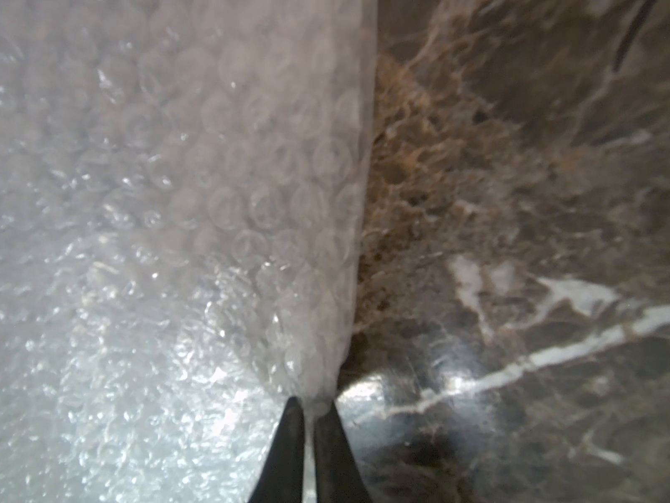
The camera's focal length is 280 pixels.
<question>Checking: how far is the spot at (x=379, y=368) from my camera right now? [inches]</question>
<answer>It's 3.8 inches away.</answer>
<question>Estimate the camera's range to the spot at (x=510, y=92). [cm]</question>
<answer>Somewhere near 7.1 centimeters.</answer>
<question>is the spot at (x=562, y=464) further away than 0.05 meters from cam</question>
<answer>yes</answer>
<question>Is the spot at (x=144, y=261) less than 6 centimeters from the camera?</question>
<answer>no</answer>
